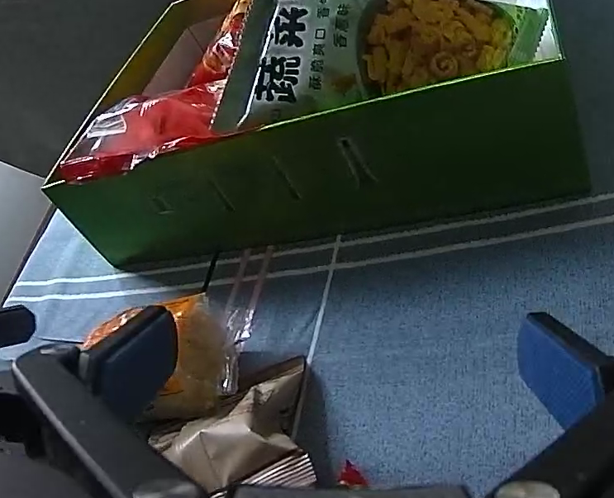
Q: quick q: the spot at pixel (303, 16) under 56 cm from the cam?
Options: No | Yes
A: Yes
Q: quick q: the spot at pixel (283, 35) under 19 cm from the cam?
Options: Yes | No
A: No
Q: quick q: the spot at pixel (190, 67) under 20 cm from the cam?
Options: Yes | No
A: No
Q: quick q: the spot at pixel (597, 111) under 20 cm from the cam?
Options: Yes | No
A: No
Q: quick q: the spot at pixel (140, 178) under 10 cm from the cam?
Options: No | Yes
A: No
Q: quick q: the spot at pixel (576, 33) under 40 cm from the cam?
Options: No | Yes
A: Yes
